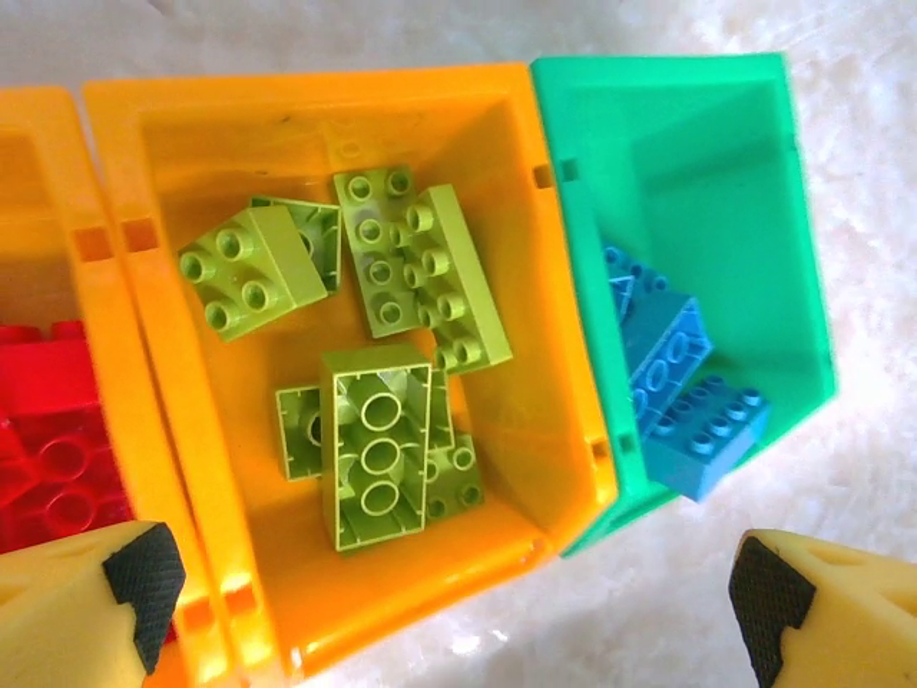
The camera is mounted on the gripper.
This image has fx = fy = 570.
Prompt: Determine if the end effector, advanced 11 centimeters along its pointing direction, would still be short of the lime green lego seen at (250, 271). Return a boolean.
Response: False

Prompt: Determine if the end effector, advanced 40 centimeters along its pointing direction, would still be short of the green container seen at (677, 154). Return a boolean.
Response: False

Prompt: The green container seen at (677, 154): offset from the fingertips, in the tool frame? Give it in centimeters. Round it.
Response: right by 10, up by 4, forward by 21

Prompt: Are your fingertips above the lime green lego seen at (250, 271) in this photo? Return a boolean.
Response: False

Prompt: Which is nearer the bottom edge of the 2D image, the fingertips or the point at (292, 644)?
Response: The point at (292, 644)

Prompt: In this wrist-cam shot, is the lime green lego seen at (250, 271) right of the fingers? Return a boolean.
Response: False

